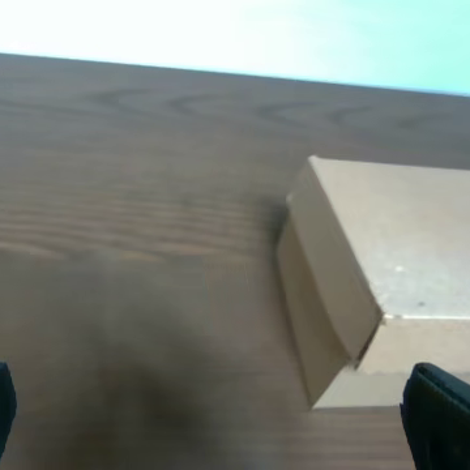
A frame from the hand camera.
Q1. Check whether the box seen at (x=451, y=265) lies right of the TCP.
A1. yes

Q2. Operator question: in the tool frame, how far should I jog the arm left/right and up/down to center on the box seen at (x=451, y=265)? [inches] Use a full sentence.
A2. To center the box seen at (x=451, y=265) on the tool axis, the gripper moves 5.1 inches right and 1.6 inches down.

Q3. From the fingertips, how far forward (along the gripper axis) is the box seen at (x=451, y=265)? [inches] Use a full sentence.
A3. The axial distance from the jaws to the box seen at (x=451, y=265) is 4.8 inches.

